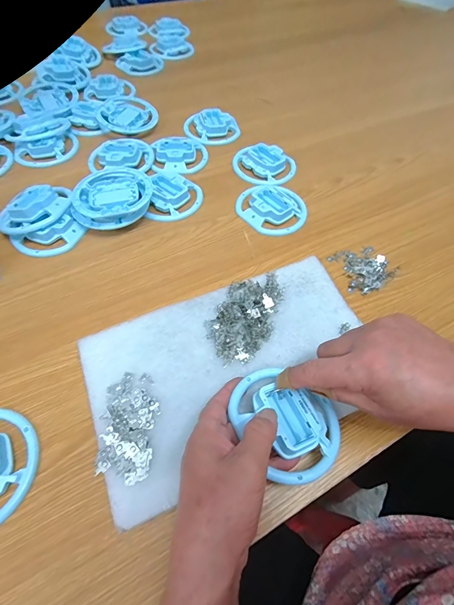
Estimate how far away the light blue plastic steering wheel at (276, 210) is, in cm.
47.4
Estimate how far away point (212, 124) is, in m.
0.572
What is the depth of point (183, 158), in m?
0.519
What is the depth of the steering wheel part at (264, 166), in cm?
53.0
